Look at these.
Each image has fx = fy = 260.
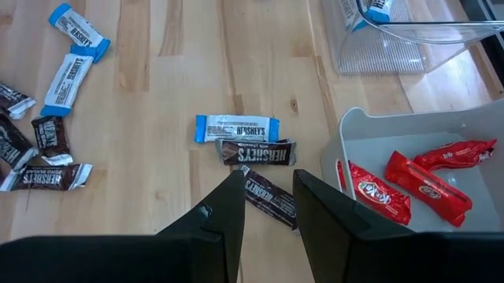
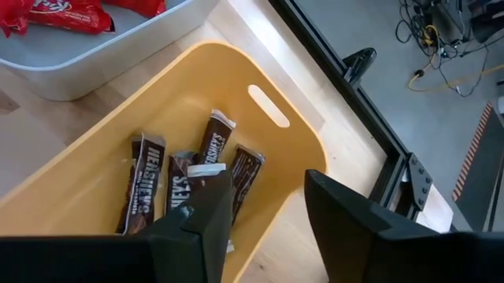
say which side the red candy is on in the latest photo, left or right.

left

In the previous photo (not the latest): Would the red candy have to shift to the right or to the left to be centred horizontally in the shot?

left

